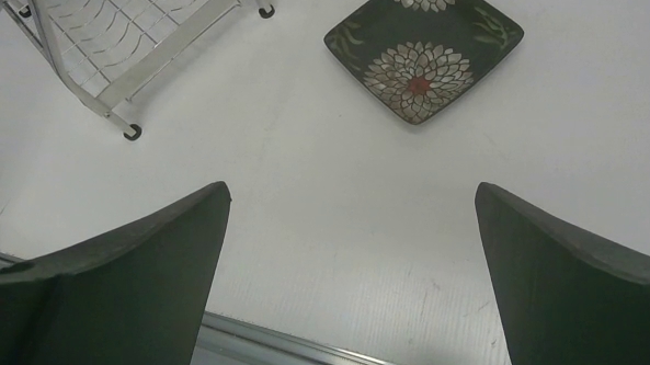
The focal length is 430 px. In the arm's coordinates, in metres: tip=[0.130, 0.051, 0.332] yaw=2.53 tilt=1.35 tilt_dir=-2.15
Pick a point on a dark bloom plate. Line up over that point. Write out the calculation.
Dark bloom plate: at (420, 44)
Going straight down, the gripper lands at: (402, 299)
Error right in the image ≈ 0.040 m
Error up in the image ≈ 0.316 m
Image right, in the arm's axes = (cos(yaw), sin(yaw)) = (cos(2.53), sin(2.53)) = (-0.819, 0.574)
Image up, in the arm's axes = (-sin(yaw), cos(yaw)) = (-0.574, -0.819)
Move = error right × image right + error up × image up = 0.040 × (-0.819, 0.574) + 0.316 × (-0.574, -0.819) = (-0.214, -0.236) m
New position = tip + move = (0.130, 0.051) + (-0.214, -0.236) = (-0.084, -0.185) m
Length of the move = √((-0.214)² + (-0.236)²) = 0.319 m
Lined up before the move (within 0.02 m)? 0.319 ≥ 0.02, so no
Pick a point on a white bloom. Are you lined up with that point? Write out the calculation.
White bloom: at (418, 79)
Going straight down, the gripper lands at: (402, 299)
Error right in the image ≈ 0.033 m
Error up in the image ≈ 0.261 m
Image right, in the arm's axes = (cos(yaw), sin(yaw)) = (cos(2.53), sin(2.53)) = (-0.819, 0.574)
Image up, in the arm's axes = (-sin(yaw), cos(yaw)) = (-0.574, -0.819)
Move = error right × image right + error up × image up = 0.033 × (-0.819, 0.574) + 0.261 × (-0.574, -0.819) = (-0.177, -0.195) m
New position = tip + move = (0.130, 0.051) + (-0.177, -0.195) = (-0.047, -0.144) m
Length of the move = √((-0.177)² + (-0.195)²) = 0.263 m
Lined up (within 0.02 m)? 0.263 ≥ 0.02, so no
